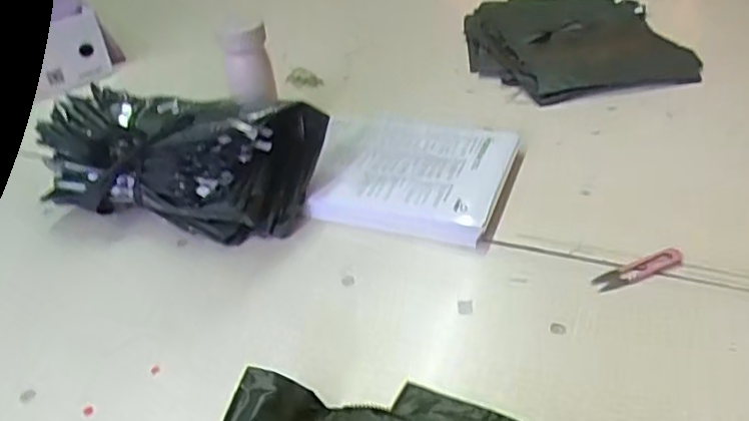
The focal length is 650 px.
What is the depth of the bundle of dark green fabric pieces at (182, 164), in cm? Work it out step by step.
Edges: (37, 138), (317, 162)
Physical size ≈ 35.6 cm
Apparent size = √((317 - 37)² + (162 - 138)²) = 281 px
Distance from the camera = focal length · physical size / apparent size = 650 · 35.6 / 281 = 82.3 cm
